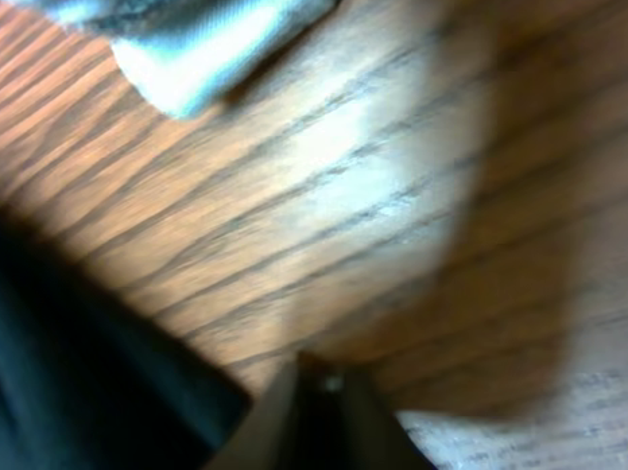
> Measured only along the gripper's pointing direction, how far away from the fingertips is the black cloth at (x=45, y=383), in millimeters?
6 millimeters
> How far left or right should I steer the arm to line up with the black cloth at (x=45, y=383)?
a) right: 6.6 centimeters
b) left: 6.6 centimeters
b
